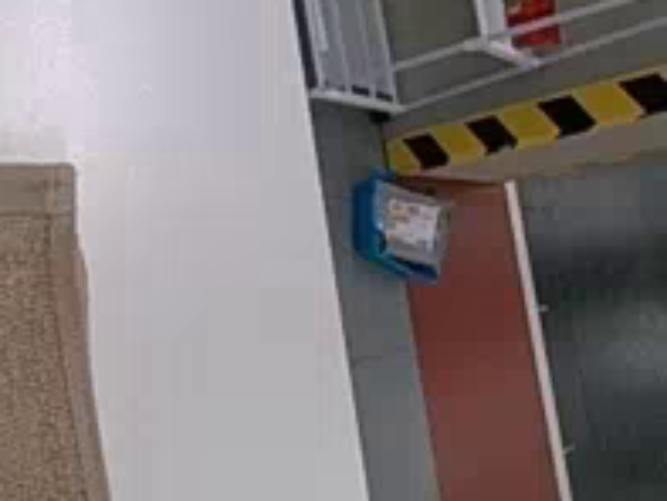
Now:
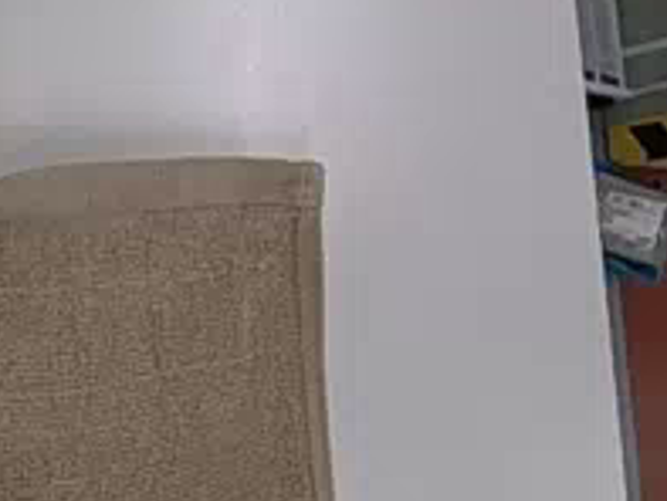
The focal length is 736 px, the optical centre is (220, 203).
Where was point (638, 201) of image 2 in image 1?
[415, 207]
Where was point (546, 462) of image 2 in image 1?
[273, 450]
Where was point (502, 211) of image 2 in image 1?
[211, 184]
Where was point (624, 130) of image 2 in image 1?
[400, 142]
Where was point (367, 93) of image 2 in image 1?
[37, 49]
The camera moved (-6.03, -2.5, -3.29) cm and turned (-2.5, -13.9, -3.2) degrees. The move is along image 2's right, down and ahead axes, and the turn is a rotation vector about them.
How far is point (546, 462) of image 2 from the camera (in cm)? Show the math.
Match in image 1: (273, 450)
Lens distortion: small
Corrected for the turn = (273, 450) rotated by (2.5, 13.9, 3.2) degrees = (443, 433)
Disparity in x = 443 - 546 = -103 px
Pixels from centre = 443 - 220 = 223 px
Depth = (focal length * move right - pixels from centre * move ahead) / disparity = (736 * (-6.03) - 223 * (-3.29)) / (-103) = (-4438.08 - (-733.67)) / (-103) = -3704.41 / (-103) = 36.0 cm
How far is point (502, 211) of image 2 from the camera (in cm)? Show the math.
Match in image 1: (211, 184)
Lens distortion: small
Corrected for the turn = (211, 184) rotated by (2.5, 13.9, 3.2) degrees = (395, 155)
Disparity in x = 395 - 502 = -107 px
Pixels from centre = 395 - 220 = 175 px
Depth = (focal length * move right - pixels from centre * move ahead) / disparity = (736 * (-6.03) - 175 * (-3.29)) / (-107) = (-4438.08 - (-575.75)) / (-107) = -3862.33 / (-107) = 36.1 cm
